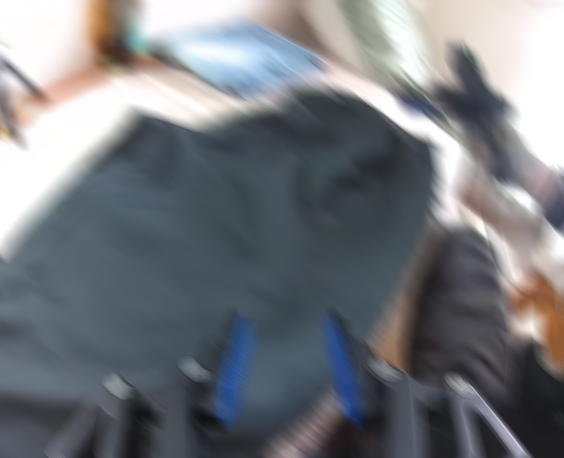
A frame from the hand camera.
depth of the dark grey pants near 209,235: 227 mm
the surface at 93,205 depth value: 214 mm
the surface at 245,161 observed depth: 282 mm
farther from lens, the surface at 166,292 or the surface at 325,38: The surface at 325,38
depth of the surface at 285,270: 212 mm
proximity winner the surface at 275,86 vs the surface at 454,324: The surface at 454,324
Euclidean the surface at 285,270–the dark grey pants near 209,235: 75 mm
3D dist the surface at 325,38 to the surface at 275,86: 365 mm
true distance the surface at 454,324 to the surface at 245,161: 283 mm
